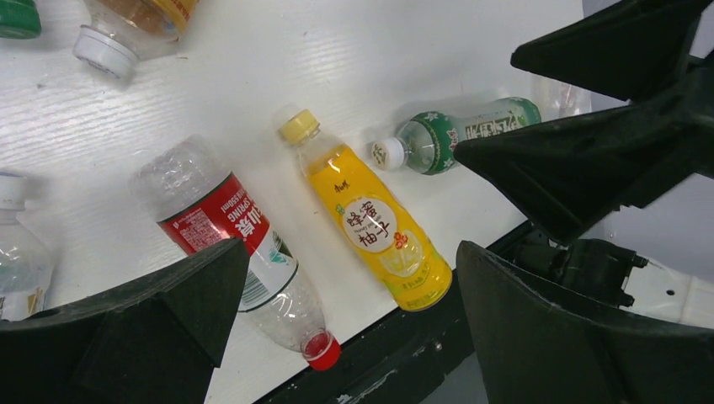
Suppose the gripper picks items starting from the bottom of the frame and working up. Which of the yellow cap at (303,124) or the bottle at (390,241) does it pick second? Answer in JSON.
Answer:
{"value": "the yellow cap"}
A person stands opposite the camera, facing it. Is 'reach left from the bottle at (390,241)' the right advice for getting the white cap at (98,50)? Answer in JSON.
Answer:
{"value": "no"}
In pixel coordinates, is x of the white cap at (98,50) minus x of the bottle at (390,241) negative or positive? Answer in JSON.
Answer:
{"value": "negative"}
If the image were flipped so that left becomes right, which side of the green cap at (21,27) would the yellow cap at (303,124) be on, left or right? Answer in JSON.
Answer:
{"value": "left"}
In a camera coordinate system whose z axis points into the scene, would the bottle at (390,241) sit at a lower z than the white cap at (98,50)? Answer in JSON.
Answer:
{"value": "no"}
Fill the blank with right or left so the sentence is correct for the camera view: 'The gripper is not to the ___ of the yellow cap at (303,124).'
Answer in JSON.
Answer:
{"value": "left"}
